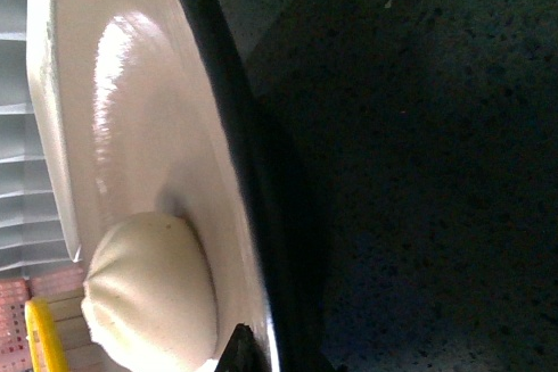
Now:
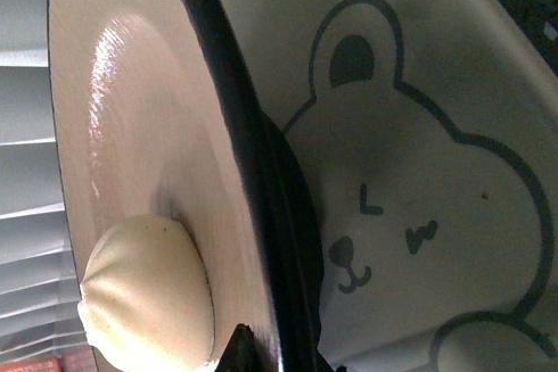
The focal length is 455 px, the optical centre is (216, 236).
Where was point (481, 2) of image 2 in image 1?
out of view
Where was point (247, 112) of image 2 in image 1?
on the gripper
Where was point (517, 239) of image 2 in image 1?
out of view
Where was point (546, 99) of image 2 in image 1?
out of view
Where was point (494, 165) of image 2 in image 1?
out of view
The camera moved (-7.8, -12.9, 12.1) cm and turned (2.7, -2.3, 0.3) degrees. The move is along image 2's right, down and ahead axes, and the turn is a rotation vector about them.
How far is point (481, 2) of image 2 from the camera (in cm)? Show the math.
In image 1: out of view, so can't triangulate
Estimated depth ≈ 7.9 cm
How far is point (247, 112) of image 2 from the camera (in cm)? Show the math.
In image 1: it moves with the camera, so can't triangulate
Estimated depth ≈ 6.1 cm
